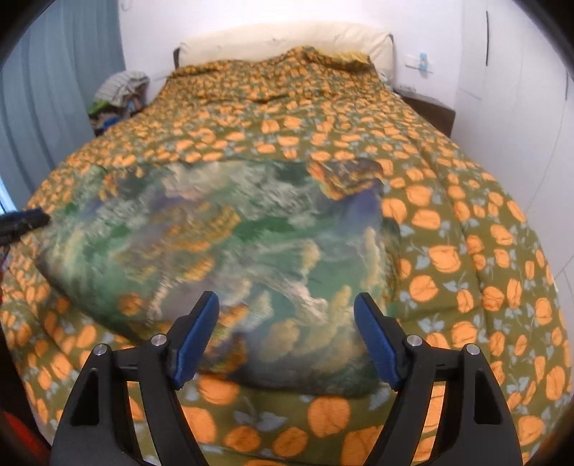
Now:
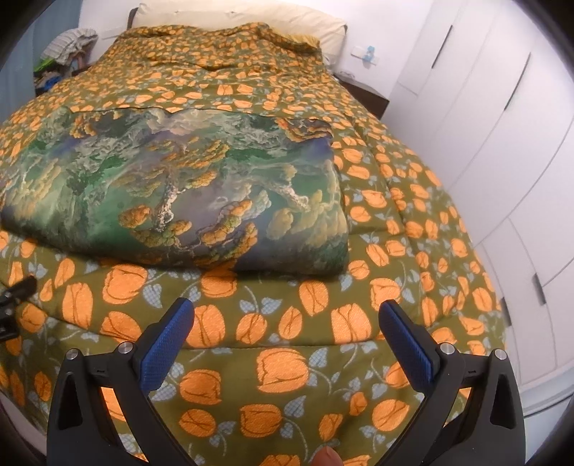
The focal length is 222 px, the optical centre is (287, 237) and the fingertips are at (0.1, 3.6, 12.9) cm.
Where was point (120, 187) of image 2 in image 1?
[119, 264]
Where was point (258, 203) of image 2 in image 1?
[253, 311]
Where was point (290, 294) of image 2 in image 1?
[297, 413]
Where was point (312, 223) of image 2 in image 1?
[326, 341]
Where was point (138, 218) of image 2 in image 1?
[131, 307]
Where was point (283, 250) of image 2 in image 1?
[281, 375]
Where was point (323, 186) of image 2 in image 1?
[355, 279]
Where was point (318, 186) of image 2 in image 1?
[345, 279]
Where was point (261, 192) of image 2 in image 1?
[261, 295]
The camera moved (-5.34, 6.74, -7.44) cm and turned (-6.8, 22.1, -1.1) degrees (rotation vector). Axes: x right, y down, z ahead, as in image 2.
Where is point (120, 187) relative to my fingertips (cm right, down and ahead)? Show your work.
Match in image 1: (119, 264)
Lens distortion: too large to triangulate
Depth by eye ≈ 18.4 cm
Right of the camera ≈ -17.9 cm
Down from the camera ≈ -5.3 cm
Offset = (right, down, depth) − fingertips = (-17.9, -5.3, 18.4) − (0.1, 3.6, 12.9) = (-18.0, -8.9, 5.5) cm
Would closing now pinch that exact spot? no
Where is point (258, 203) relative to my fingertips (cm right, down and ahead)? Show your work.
Match in image 1: (253, 311)
Lens distortion: small
Corrected for the turn = (253, 311) rotated by (6.8, -22.1, 1.1) degrees = (156, 289)
Parallax in x = 156 − 258 = -102 px
Pixels from centre = 156 − 287 = -131 px
Depth = (focal length × move right − pixels from centre × move ahead) / parallax = (222 × (-5.34) − (-131) × (-7.44)) / (-102) = (-1185.48 − 974.64) / (-102) = -2160.12 / (-102) = 21.2 cm
Right of the camera = (x − centre x) × depth / focal length = (258 − 287) × 21.2 / 222 = -2.8 cm
Down from the camera = (y − centre y) × depth / focal length = (203 − 237) × 21.2 / 222 = -3.2 cm
Offset = (right, down, depth) − fingertips = (-2.8, -3.2, 21.2) − (0.1, 3.6, 12.9) = (-2.9, -6.8, 8.3) cm
Would closing now pinch that exact spot? no
